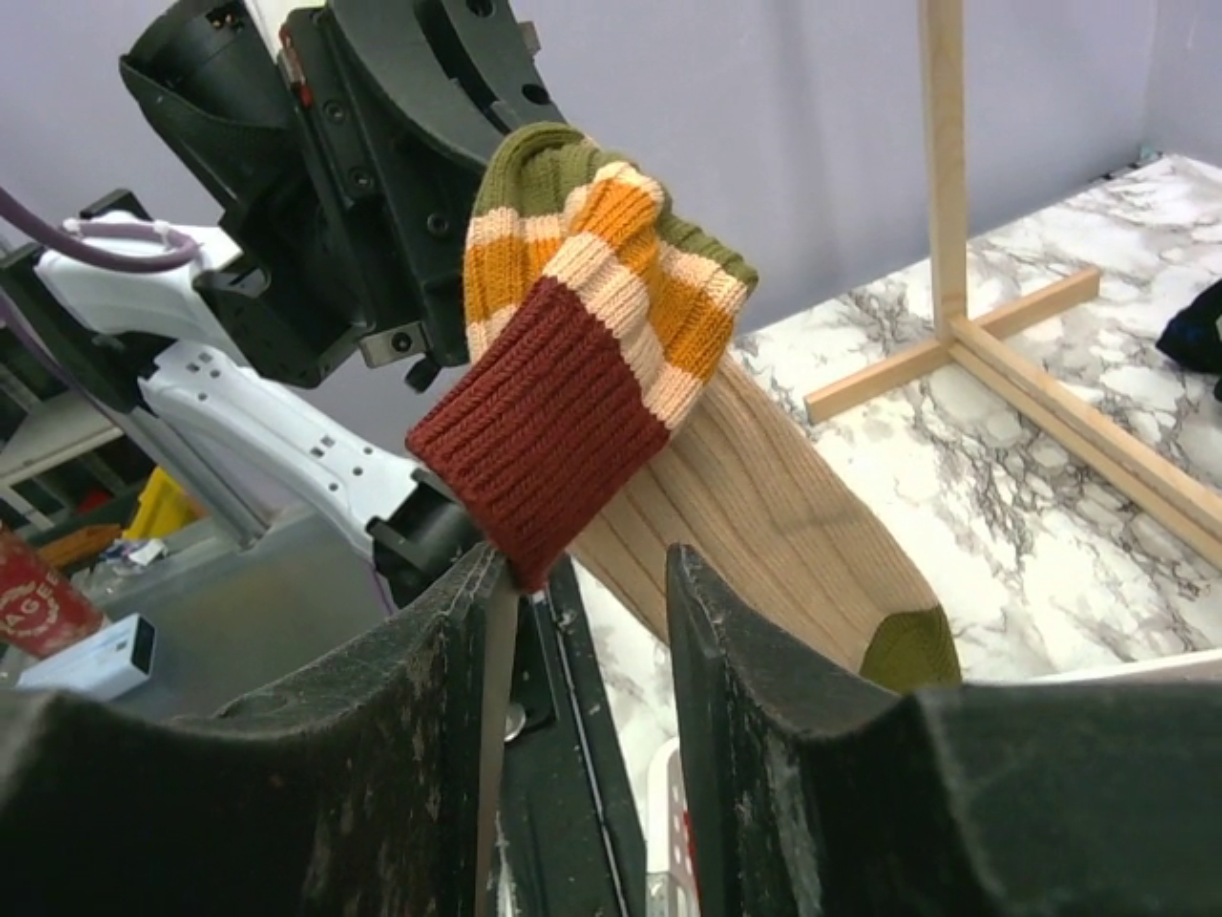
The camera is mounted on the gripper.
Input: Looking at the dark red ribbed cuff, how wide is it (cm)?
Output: 3.9 centimetres.
